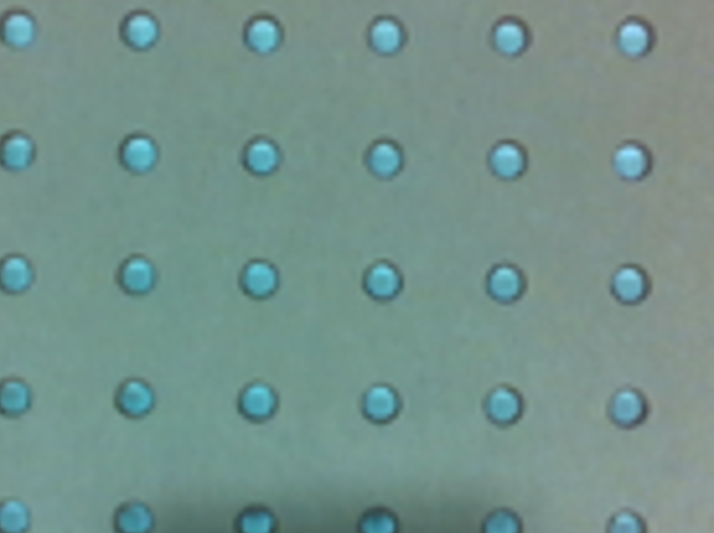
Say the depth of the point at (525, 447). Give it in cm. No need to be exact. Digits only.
33

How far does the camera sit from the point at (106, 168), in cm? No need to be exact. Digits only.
33

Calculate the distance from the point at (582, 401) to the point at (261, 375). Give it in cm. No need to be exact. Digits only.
7

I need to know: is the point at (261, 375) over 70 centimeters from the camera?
No

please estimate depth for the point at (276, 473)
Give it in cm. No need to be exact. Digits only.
33

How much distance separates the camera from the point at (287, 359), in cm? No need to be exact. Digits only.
33

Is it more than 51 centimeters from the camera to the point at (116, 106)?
No

